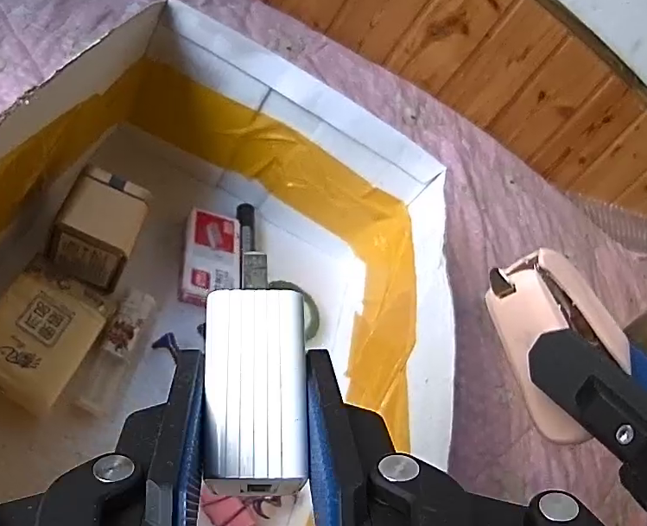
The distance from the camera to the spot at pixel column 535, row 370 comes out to 0.145 meters.
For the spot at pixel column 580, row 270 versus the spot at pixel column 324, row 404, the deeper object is the spot at pixel column 580, row 270.
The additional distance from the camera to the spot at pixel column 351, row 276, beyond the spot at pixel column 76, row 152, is 0.101 meters.
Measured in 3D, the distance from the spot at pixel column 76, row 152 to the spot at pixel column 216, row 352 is 0.254 meters.
